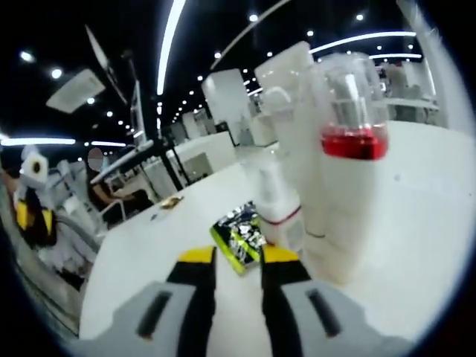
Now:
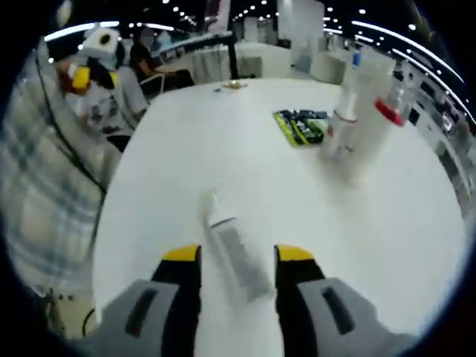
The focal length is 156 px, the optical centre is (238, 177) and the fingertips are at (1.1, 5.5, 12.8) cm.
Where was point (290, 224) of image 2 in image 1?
out of view
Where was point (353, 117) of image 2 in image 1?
[289, 205]
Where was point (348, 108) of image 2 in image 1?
[276, 197]
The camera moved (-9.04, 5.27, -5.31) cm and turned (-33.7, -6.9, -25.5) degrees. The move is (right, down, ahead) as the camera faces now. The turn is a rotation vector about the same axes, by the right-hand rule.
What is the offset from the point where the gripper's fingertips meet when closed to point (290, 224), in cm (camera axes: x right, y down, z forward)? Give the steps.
In image 1: out of view, so can't triangulate
Depth by eye ≈ 16.0 cm
Right of the camera ≈ 5.7 cm
Down from the camera ≈ 5.2 cm
Offset = (right, down, depth) - fingertips = (5.7, 5.2, 16.0) - (1.1, 5.5, 12.8) = (4.6, -0.3, 3.2) cm
Would closing now pinch that exact spot? no
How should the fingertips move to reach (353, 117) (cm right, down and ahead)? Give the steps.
In image 1: (289, 205)
Lens distortion: too large to triangulate
Depth by eye ≈ 15.0 cm
Right of the camera ≈ 14.9 cm
Down from the camera ≈ -7.8 cm
Offset = (right, down, depth) - fingertips = (14.9, -7.8, 15.0) - (1.1, 5.5, 12.8) = (13.8, -13.3, 2.2) cm
Would closing now pinch that exact spot? no
